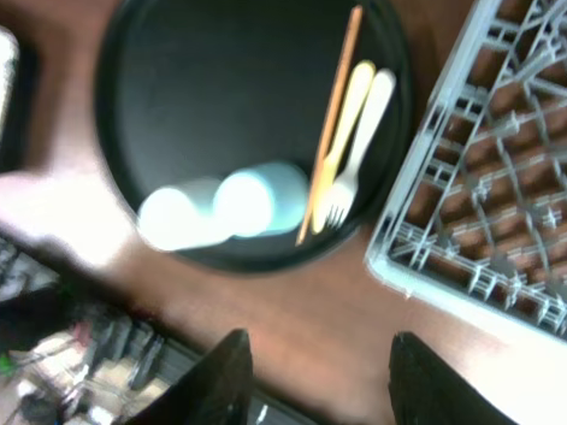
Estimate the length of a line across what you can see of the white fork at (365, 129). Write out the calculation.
True size: about 16.1 cm
Endpoints: (330, 225), (388, 69)
Apparent size = sqrt((388 - 330)^2 + (225 - 69)^2) = 166 px
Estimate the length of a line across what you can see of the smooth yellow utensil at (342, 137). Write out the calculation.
True size: about 17.3 cm
Endpoints: (312, 227), (368, 60)
Apparent size = sqrt((368 - 312)^2 + (227 - 60)^2) = 176 px
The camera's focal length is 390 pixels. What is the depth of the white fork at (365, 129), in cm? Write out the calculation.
Distance = focal length * true size / apparent size = 390 * 16.1 / 166 = 37.8 cm
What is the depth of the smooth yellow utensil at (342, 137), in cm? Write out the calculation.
Distance = focal length * true size / apparent size = 390 * 17.3 / 176 = 38.3 cm
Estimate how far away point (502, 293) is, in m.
0.357
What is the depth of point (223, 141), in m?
0.430
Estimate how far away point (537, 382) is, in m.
0.362
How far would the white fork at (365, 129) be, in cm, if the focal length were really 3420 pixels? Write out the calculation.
Distance = focal length * true size / apparent size = 3420 * 16.1 / 166 = 331.7 cm
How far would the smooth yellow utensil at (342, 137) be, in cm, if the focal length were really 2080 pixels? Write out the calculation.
Distance = focal length * true size / apparent size = 2080 * 17.3 / 176 = 204.5 cm
